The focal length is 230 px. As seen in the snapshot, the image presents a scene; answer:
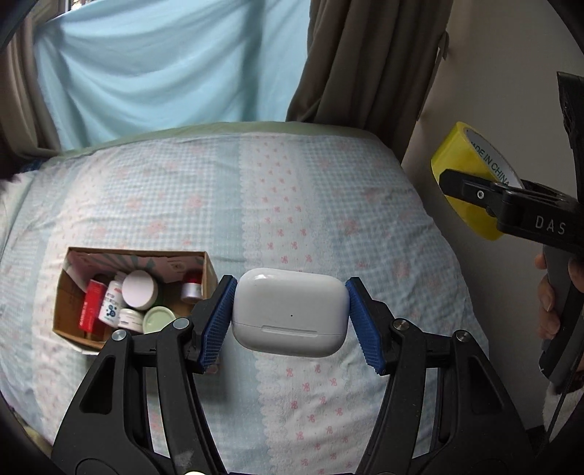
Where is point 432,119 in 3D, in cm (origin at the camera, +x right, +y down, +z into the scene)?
(51.7, -38.4, 64.0)

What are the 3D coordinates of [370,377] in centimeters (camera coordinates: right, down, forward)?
(13.6, 26.5, 30.4)

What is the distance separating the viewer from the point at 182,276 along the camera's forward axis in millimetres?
360

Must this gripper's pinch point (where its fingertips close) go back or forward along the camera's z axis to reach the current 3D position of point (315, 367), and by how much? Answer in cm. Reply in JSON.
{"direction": "forward", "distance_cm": 18.9}

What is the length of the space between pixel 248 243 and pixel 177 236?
152mm

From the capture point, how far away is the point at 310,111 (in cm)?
73.1

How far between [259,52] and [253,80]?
0.13 meters

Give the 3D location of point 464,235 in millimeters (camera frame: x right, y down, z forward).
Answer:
(566, 37, 575)

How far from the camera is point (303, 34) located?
2.030ft

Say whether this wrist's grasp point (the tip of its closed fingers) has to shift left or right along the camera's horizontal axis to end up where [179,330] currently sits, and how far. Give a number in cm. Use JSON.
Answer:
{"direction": "left", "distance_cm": 4.0}

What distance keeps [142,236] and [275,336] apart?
44.8 centimetres

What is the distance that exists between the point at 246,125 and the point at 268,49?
34.4 cm

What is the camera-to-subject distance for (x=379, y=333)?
0.07 metres

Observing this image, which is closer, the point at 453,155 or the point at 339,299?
the point at 339,299

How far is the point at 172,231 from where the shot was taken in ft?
1.41

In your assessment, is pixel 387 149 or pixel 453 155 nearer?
pixel 453 155

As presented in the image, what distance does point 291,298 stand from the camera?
3.89 inches

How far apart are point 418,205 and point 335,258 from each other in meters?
0.33

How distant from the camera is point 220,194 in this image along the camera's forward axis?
0.50 meters

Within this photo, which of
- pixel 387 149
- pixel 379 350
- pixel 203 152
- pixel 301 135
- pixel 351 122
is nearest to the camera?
pixel 379 350

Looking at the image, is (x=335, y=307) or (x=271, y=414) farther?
(x=271, y=414)

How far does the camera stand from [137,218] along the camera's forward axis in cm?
43.4

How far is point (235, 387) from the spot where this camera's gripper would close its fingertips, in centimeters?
28.7

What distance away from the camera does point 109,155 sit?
540mm

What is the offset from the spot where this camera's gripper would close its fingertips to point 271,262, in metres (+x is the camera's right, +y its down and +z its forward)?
(-0.038, 0.039, 0.291)

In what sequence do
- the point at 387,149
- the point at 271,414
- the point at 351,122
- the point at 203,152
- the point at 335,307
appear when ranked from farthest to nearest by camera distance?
1. the point at 351,122
2. the point at 387,149
3. the point at 203,152
4. the point at 271,414
5. the point at 335,307

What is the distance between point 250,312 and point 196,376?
0.31m
